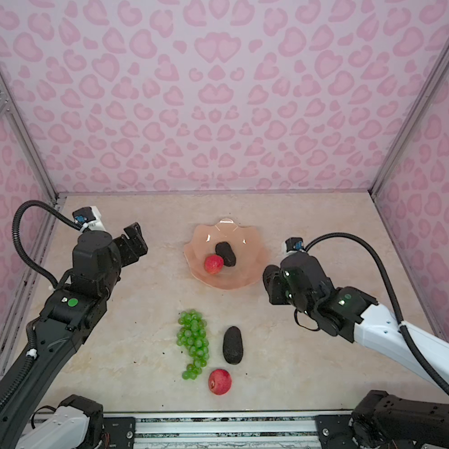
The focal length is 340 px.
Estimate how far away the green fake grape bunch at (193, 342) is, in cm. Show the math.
Edge pixels: (188, 310), (198, 374)
Actual span: about 15.5 cm
Span in pixels = sqrt((198 - 188)^2 + (374 - 310)^2) = 65 px
Depth = focal length * actual span / span in pixels = 340 * 15.5 / 65 = 81.1 cm
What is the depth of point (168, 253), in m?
1.072
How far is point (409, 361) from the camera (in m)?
0.493
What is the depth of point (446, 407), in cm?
52.8
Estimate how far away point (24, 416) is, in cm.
44.0
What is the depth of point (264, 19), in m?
0.843
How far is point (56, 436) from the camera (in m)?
0.555
